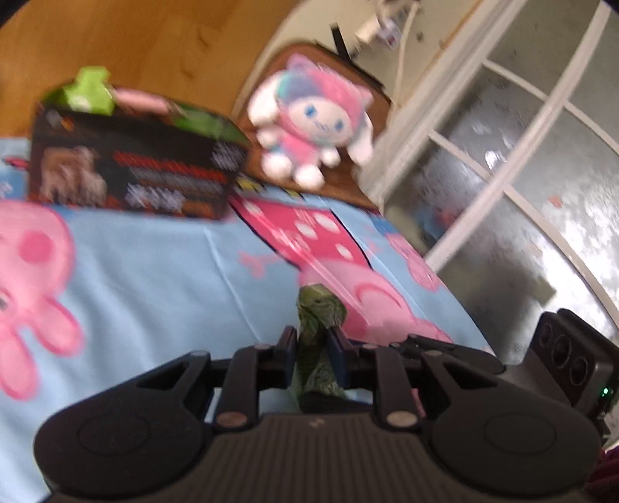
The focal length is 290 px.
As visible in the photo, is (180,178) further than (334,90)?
No

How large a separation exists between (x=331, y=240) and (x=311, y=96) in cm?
21.4

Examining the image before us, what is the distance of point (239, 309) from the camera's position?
0.202 m

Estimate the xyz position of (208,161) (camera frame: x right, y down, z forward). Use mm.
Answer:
(-91, -88, 220)

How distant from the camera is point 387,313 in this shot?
31.5cm

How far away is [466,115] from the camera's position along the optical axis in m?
0.582

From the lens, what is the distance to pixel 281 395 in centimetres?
16.7

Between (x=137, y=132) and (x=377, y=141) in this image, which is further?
(x=377, y=141)

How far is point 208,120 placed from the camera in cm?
27.4

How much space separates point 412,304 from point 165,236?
0.306m

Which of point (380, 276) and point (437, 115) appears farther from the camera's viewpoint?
point (437, 115)

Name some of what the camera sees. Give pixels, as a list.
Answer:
- frosted window [522, 174]
- packet [315, 329]

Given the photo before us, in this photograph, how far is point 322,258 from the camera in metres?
0.330

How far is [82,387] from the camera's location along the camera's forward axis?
9.7cm

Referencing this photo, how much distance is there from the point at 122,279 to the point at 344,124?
15.01 inches

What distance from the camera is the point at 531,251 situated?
0.479 metres

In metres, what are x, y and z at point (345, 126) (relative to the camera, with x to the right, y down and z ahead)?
(0.045, -0.219, 0.416)

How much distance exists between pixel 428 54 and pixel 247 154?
0.633 meters
